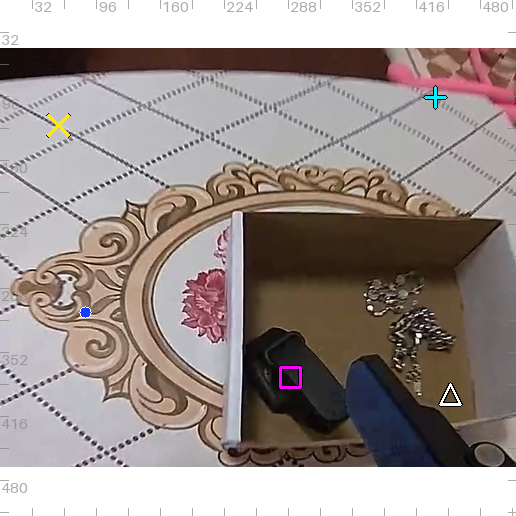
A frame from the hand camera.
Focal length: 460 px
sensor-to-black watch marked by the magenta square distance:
0.229 m
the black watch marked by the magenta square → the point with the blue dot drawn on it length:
0.141 m
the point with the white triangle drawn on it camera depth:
0.287 m
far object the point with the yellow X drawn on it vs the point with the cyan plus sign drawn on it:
the point with the cyan plus sign drawn on it
